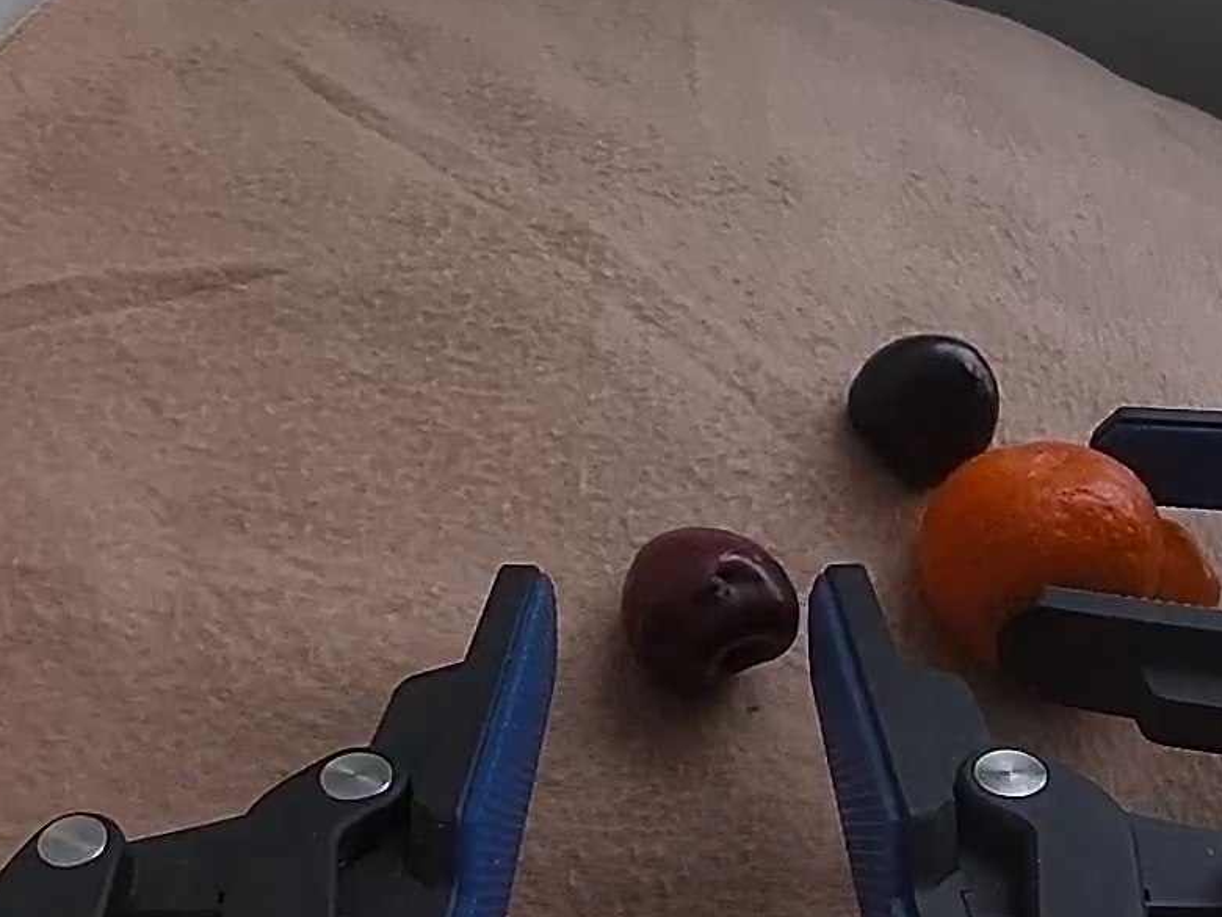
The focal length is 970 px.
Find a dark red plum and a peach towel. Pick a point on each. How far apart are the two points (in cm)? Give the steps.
Dark red plum: pixel (712, 605), depth ≈ 12.4 cm
Peach towel: pixel (234, 323), depth ≈ 15.0 cm
Gap across the image ≈ 8.8 cm
Depth gap = 15.0 - 12.4 = 2.6 cm
Distance = sqrt(gap across the image^2 + depth gap^2) = sqrt(8.8^2 + 2.6^2) = 9.2 cm
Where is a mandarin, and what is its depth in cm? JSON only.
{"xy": [1189, 566], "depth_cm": 14.9}
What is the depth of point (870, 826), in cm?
7.8
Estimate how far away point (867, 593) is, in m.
0.112
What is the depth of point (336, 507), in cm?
13.5
